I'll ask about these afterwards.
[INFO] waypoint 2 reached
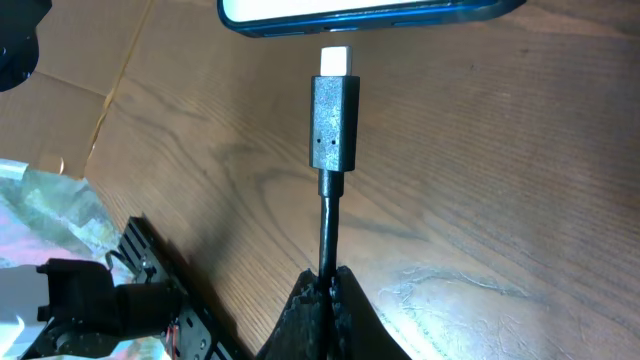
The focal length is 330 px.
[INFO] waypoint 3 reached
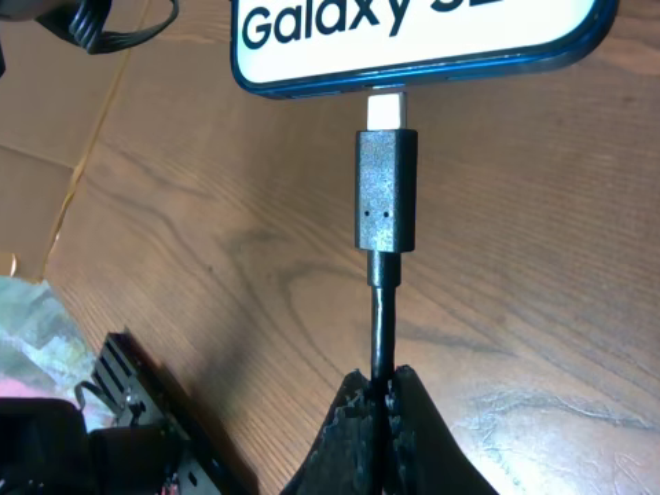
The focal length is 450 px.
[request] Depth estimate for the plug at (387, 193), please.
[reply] 88 mm
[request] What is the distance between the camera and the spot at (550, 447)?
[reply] 229 mm
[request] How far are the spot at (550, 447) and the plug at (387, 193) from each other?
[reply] 213 mm
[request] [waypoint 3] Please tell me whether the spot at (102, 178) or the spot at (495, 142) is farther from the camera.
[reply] The spot at (102, 178)
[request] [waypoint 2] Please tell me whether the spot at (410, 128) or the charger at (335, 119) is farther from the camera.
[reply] The spot at (410, 128)
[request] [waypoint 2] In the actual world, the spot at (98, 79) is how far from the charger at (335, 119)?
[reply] 863 mm
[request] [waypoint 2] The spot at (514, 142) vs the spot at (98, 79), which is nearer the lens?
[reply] The spot at (514, 142)
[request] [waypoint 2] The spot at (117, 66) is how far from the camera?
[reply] 764 mm
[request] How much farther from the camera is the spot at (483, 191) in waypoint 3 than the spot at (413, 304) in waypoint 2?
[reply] 38 mm
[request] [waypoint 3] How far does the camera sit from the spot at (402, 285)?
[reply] 317 mm
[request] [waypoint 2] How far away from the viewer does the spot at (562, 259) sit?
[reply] 204 mm
